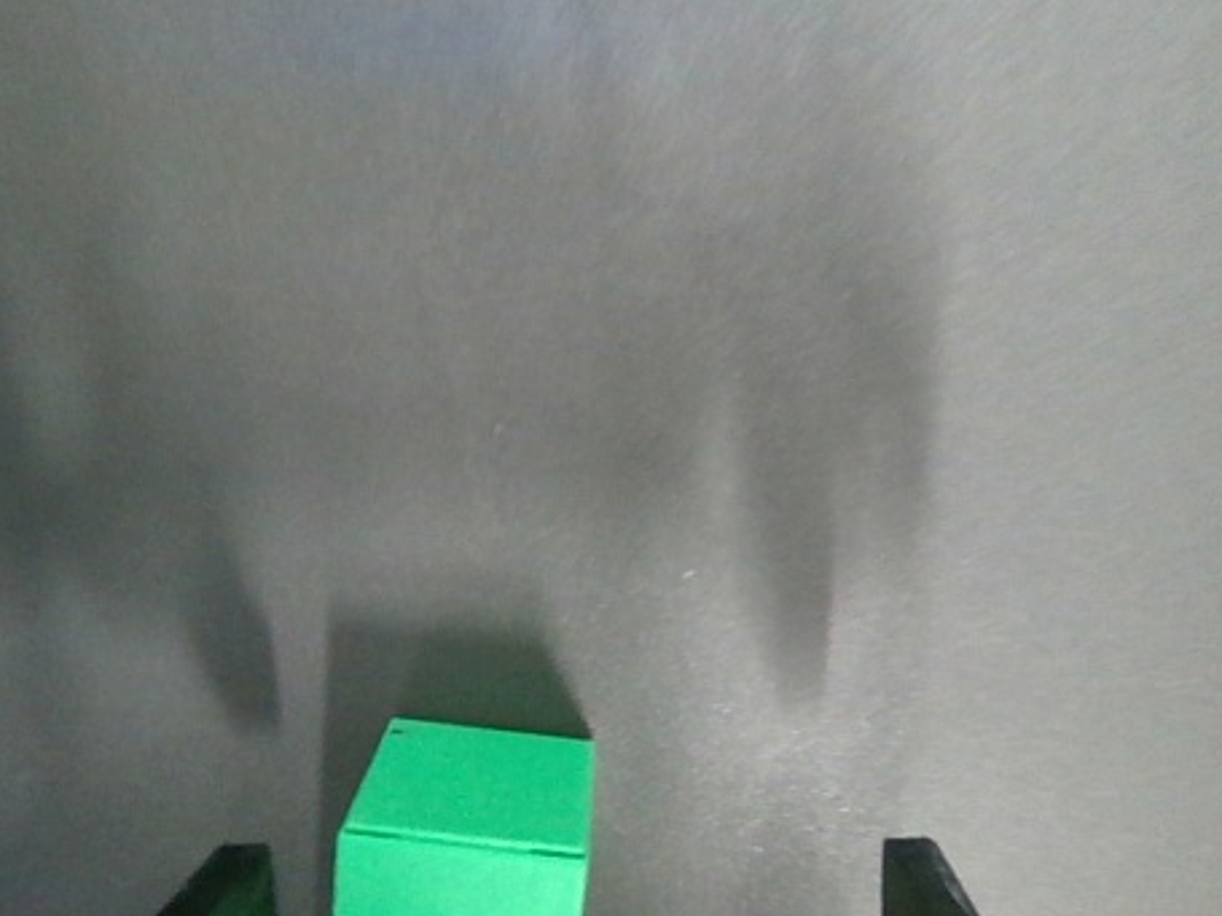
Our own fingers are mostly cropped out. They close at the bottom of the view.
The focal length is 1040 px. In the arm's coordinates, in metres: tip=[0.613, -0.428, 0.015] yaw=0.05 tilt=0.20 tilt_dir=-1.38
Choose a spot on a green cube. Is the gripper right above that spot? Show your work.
Green cube: at (463, 887)
Spot straight below the gripper: (582, 910)
Offset right in the image ≈ -0.015 m
Offset up in the image ≈ 0.019 m
Image right, in the arm's axes = (cos(yaw), sin(yaw)) = (cos(0.05), sin(0.05)) = (0.999, 0.050)
Image up, in the arm's axes = (-sin(yaw), cos(yaw)) = (-0.050, 0.999)
Move = offset right · image right + offset up · image up = -0.015 · (0.999, 0.050) + 0.019 · (-0.050, 0.999) = (-0.016, 0.018) m
Goal = tip + move = (0.613, -0.428) + (-0.016, 0.018) = (0.597, -0.410) m
Length of the move = √((-0.016)² + 0.018²) = 0.024 m
Lined up (within 0.02 m)? 0.024 ≥ 0.02, so no
